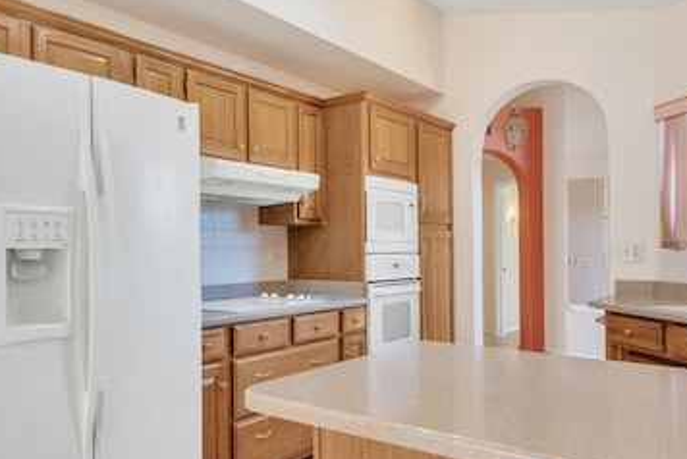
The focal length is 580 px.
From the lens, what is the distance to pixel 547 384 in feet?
3.84

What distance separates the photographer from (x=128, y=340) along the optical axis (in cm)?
183

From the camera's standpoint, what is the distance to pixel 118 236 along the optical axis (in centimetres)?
181

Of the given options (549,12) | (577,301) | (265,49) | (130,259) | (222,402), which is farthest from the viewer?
(577,301)

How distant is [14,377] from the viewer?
4.91 ft

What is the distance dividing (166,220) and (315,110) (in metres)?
1.80

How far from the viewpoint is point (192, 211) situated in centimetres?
215

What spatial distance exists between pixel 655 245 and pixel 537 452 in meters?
3.49

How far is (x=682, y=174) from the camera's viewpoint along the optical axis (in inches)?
150

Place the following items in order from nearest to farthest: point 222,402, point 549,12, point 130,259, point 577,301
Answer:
point 130,259, point 222,402, point 549,12, point 577,301

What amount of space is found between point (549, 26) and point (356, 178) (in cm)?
178

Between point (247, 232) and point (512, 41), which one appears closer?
point (247, 232)

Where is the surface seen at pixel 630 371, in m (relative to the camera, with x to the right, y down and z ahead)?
(0.59, 0.30, 1.33)

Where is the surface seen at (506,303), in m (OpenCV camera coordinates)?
(2.31, 1.10, 8.96)

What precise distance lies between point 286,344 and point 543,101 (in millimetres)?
4983

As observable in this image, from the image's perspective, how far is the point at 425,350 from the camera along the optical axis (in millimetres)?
1493

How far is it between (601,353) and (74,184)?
18.7 ft

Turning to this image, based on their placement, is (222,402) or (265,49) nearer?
(222,402)

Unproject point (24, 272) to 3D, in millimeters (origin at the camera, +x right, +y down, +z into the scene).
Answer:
(-941, 128, 1592)

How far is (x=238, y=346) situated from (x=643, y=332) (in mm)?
1951

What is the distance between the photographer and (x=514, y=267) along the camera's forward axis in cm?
932

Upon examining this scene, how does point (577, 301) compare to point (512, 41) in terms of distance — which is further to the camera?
point (577, 301)

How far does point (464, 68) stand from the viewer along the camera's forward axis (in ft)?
14.3
